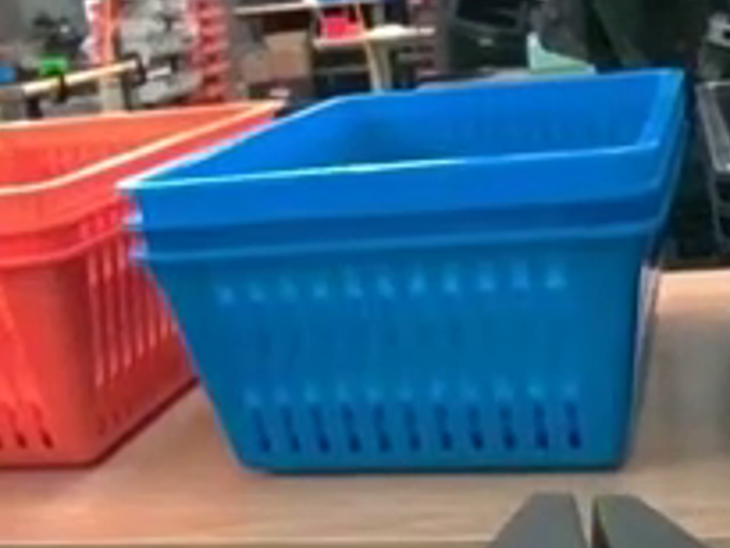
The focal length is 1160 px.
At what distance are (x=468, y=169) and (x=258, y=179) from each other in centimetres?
4.8

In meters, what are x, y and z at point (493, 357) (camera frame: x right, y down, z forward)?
(0.030, 0.019, 0.262)

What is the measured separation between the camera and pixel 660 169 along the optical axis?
236 millimetres

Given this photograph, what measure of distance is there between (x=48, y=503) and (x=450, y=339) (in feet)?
0.392

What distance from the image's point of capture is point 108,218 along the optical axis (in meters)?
0.320

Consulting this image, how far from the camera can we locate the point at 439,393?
0.889 ft

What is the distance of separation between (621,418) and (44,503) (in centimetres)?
15.1

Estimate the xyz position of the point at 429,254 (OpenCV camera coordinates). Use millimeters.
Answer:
(15, -4, 252)

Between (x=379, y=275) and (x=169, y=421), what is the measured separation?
11.2 centimetres

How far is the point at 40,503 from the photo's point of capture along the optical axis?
30.7 centimetres

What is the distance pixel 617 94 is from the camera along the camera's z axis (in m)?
0.364

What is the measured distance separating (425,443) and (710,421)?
0.262 feet

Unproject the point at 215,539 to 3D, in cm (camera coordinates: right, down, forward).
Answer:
(-3.5, 6.3, 27.6)

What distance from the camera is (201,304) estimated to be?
279 mm

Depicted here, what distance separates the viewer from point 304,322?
0.892ft

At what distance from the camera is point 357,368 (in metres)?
0.274

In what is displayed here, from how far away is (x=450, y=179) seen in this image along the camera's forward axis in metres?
0.243
